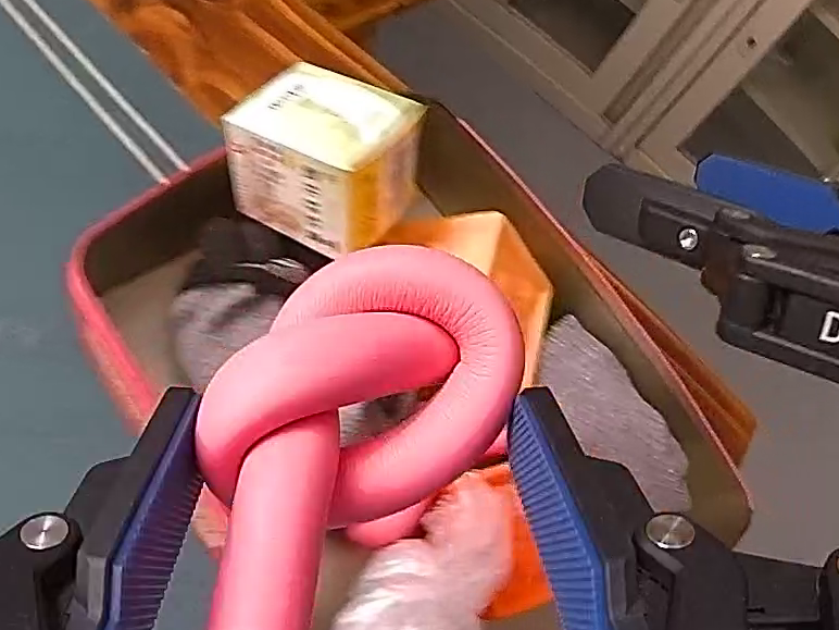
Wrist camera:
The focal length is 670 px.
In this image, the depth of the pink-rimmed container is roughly 0.251 m.
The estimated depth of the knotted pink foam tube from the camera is 0.121 m.
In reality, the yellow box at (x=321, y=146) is 0.071 m wide.
